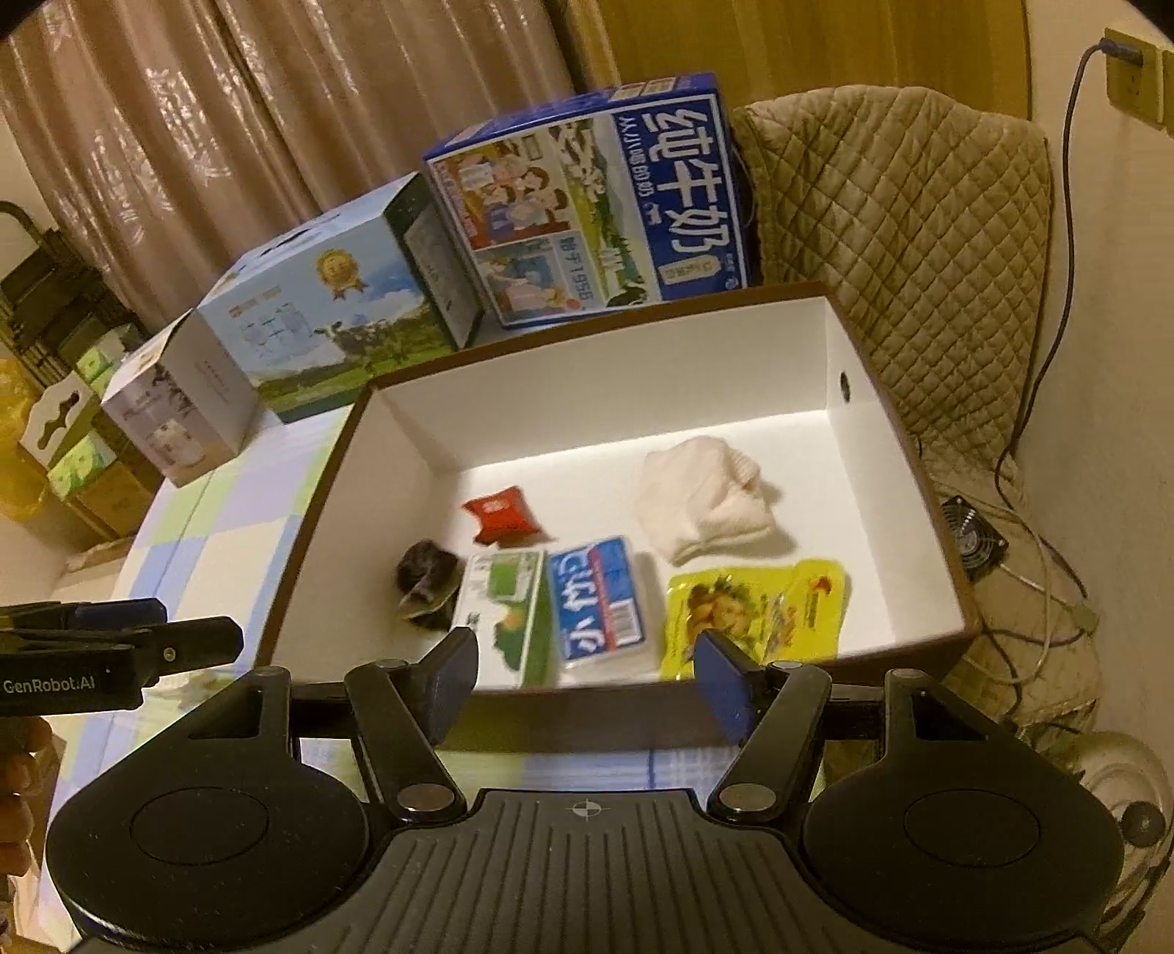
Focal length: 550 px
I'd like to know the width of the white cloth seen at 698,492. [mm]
~86mm

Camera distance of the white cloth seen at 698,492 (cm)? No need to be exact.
~33cm

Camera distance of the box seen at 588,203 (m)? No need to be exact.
~0.45m

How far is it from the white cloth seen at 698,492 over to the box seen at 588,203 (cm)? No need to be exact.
~31cm

